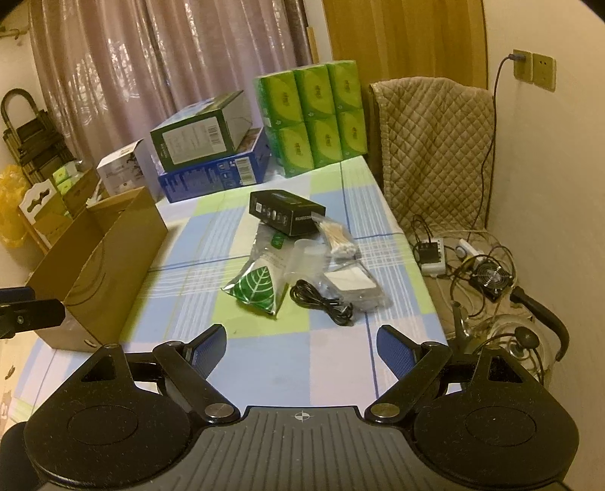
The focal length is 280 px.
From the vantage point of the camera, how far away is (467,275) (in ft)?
2.441

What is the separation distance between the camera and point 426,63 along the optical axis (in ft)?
2.037

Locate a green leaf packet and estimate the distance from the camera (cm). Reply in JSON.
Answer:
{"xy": [259, 289], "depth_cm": 39.6}

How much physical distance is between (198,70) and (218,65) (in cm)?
12.1

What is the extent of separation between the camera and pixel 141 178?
69.2 centimetres

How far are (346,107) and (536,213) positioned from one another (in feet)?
2.010

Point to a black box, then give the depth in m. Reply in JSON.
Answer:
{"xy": [286, 212], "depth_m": 0.462}

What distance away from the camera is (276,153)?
66.8 cm

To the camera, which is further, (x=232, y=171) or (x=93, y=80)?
(x=93, y=80)

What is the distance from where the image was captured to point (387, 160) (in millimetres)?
764

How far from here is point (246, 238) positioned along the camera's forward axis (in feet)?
1.772

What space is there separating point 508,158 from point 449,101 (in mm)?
258

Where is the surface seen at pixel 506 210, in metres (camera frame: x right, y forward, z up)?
(0.675, 0.741, 0.168)

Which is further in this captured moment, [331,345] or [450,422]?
[331,345]

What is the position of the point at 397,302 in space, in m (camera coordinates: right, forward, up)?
(0.130, 0.366, -0.057)

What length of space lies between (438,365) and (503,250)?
962 millimetres

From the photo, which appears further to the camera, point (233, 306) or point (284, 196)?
point (284, 196)

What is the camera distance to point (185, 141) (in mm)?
611

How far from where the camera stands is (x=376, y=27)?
0.559 meters

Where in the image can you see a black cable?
(323, 302)
